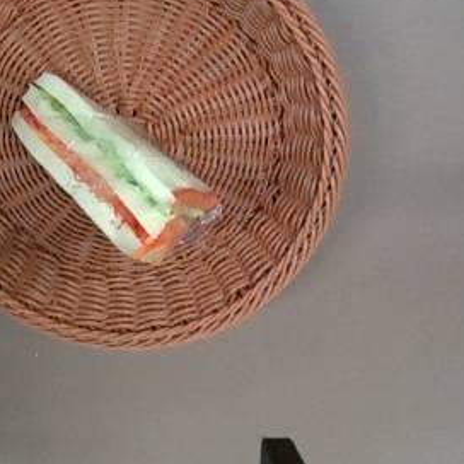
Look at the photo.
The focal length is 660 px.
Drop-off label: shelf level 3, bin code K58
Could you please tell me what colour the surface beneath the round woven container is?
The surface is grey.
Camera distance of the basket at [280, 26] in inches? Leave out the unit.
16
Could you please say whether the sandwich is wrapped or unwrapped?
Wrapped in clear plastic.
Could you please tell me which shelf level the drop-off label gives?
The label gives shelf level 3.
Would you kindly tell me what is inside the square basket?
The basket is round; it holds a sandwich.
